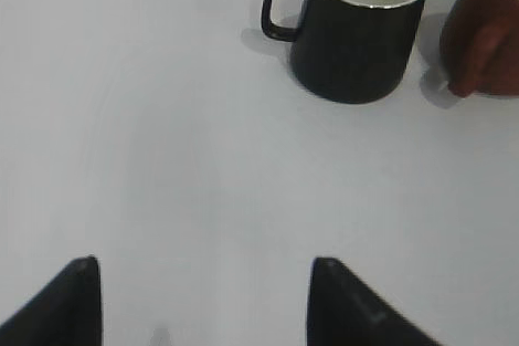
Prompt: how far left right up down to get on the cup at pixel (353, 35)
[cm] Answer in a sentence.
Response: Correction is 10.8 cm to the right and 1.5 cm up.

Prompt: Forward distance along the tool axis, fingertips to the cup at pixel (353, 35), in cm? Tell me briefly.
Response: Close to 28.2 cm.

